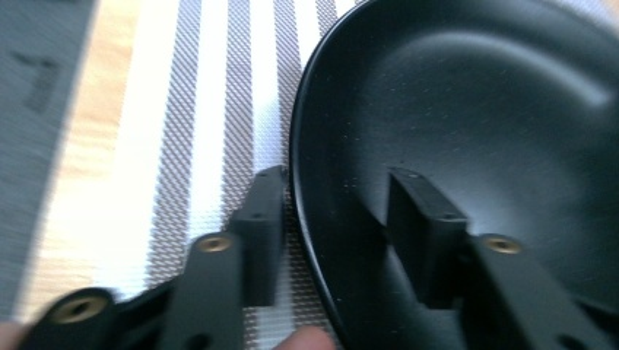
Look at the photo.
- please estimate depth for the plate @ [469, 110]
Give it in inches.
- 5.7 inches or so.
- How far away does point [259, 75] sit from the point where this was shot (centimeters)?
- 13.9 centimeters from the camera.
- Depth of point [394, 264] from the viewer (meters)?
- 0.094 meters, roughly.
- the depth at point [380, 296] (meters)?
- 0.087 meters from the camera.
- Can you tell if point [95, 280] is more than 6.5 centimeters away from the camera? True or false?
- True
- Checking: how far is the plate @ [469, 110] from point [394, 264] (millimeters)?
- Just about 91 millimeters.
